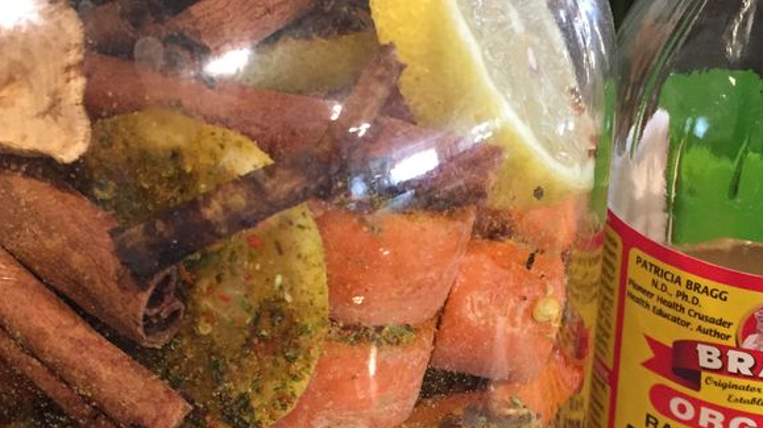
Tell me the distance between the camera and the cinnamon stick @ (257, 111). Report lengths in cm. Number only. 29.8
